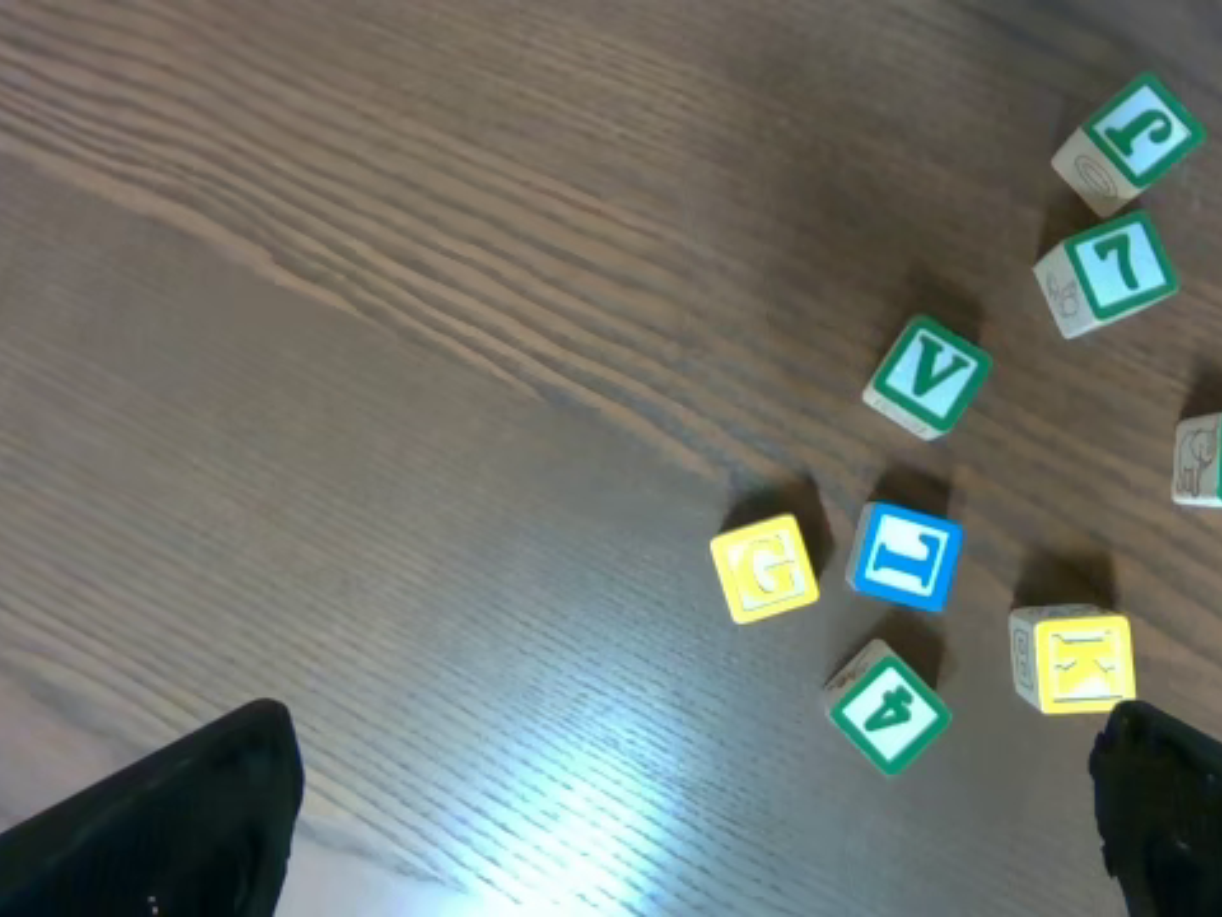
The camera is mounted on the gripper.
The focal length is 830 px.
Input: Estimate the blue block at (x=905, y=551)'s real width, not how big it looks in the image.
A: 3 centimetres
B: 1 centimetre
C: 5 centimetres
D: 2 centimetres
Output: A
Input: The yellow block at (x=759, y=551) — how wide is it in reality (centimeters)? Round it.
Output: 3 centimetres
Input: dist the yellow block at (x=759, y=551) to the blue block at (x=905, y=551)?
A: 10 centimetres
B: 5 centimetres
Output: B
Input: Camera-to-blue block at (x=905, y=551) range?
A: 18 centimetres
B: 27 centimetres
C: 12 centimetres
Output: B
